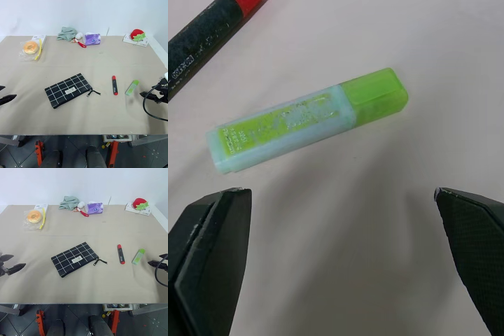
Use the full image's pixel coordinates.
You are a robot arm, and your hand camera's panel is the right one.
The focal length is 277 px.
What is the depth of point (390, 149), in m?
0.146
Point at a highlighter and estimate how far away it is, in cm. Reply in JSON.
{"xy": [306, 120], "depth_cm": 13.7}
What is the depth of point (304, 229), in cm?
12.7
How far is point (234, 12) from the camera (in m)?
0.158
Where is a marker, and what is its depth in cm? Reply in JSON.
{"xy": [185, 57], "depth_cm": 14.6}
